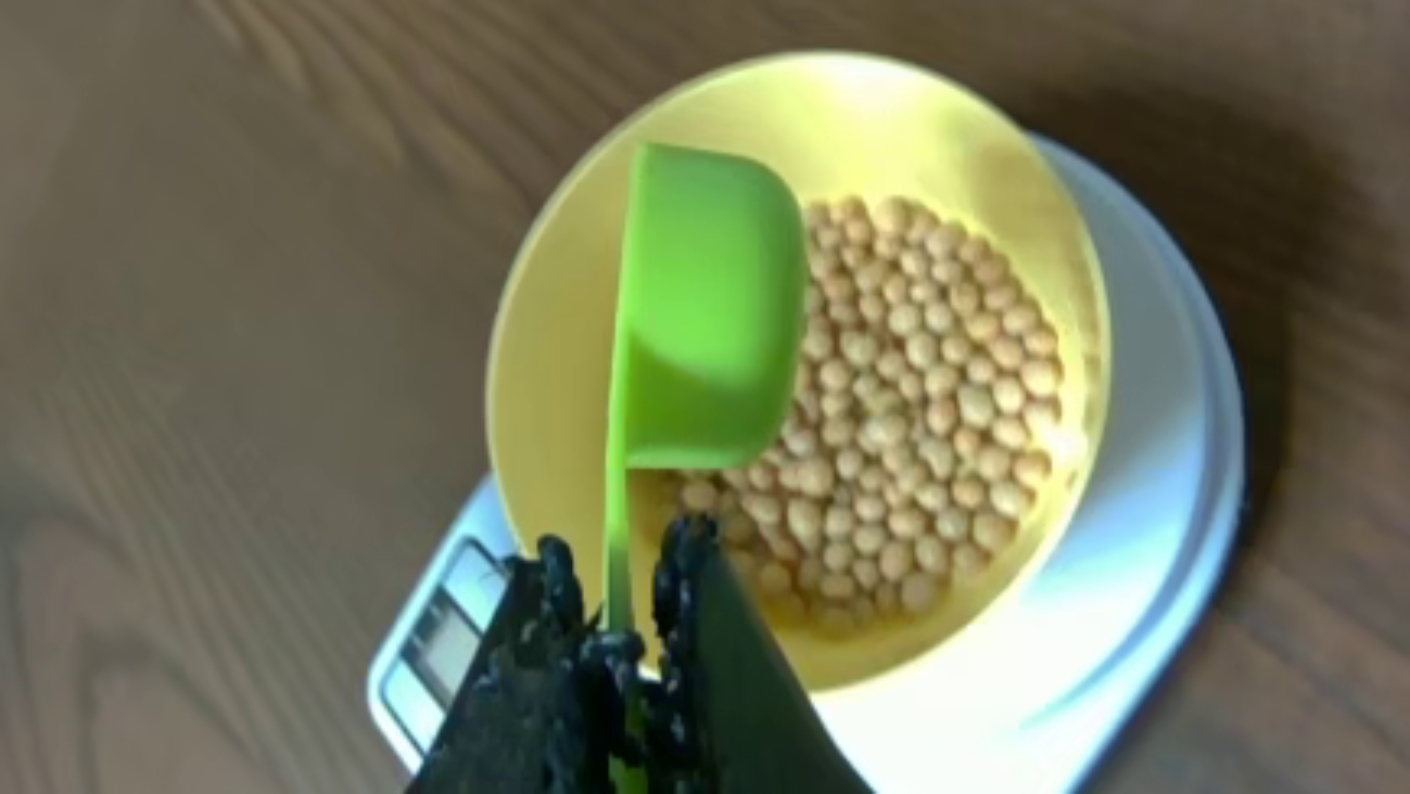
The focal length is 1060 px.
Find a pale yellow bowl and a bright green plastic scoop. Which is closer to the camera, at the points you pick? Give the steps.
Pale yellow bowl: pixel (867, 128), depth ≈ 21.4 cm
Bright green plastic scoop: pixel (714, 229), depth ≈ 12.3 cm
Depths: 12.3 < 21.4
Closer: bright green plastic scoop
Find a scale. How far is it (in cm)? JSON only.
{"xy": [975, 733], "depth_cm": 19.9}
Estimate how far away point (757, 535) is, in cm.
21.6
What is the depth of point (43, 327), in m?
0.47
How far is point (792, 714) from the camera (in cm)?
6.6
